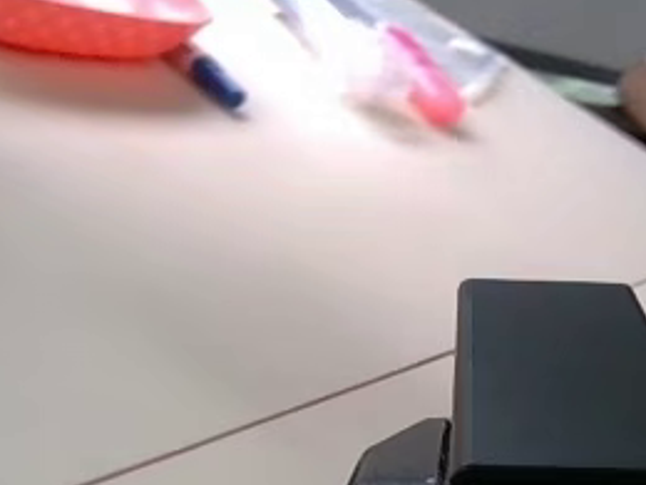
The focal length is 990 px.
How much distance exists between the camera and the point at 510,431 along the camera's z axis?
7.0 centimetres

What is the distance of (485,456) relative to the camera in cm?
6.7

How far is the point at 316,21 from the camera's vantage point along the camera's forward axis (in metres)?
0.609

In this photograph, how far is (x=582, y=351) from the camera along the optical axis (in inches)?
3.28

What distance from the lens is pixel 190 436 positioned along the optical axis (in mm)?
259

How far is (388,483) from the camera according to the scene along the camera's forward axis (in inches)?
2.90

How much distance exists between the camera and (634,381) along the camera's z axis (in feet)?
0.255

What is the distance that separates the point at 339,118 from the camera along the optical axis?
0.535 meters

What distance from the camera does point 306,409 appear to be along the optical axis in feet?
0.941
